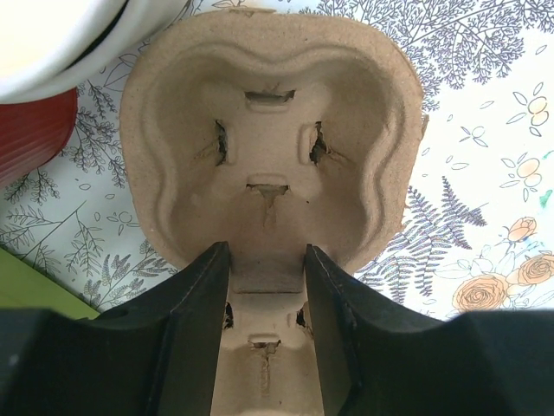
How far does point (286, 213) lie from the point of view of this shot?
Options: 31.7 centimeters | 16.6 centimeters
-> 16.6 centimeters
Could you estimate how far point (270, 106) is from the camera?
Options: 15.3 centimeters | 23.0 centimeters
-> 15.3 centimeters
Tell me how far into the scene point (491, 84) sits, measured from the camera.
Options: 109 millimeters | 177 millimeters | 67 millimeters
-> 177 millimeters
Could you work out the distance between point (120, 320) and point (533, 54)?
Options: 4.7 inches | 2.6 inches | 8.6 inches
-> 8.6 inches
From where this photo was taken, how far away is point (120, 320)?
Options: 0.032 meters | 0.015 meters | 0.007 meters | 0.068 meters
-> 0.068 meters
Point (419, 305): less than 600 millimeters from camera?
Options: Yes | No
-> Yes
